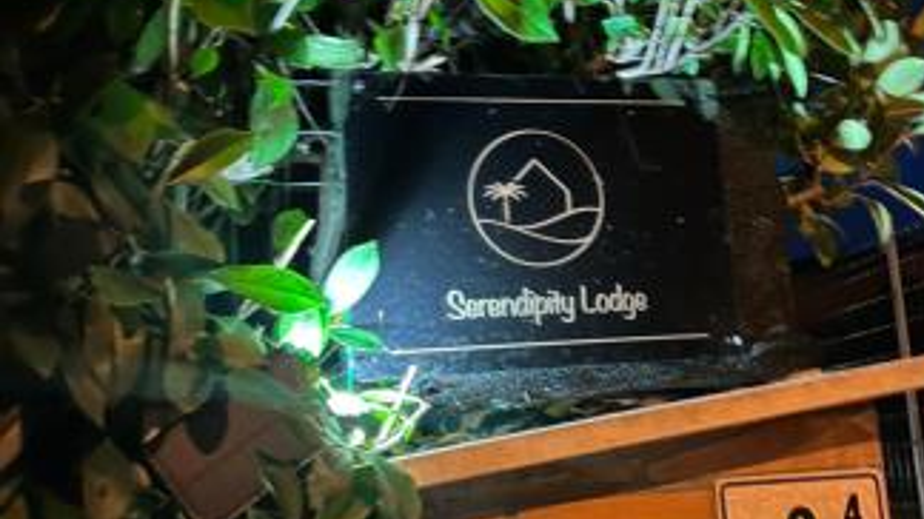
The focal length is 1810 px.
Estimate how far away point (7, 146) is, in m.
1.349
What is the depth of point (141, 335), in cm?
141.0
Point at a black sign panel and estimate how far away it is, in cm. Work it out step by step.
Position in the image: (540, 223)
Opposite edges: (355, 189), (728, 258)
Span in pixels = √((728 − 355)² + (258 − 189)²) = 379 px
Real span ≈ 37.2 cm
Distance from the camera = focal length × real span / span in pixels = 1810 × 37.2 / 379 = 177.7 cm
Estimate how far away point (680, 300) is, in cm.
180.2
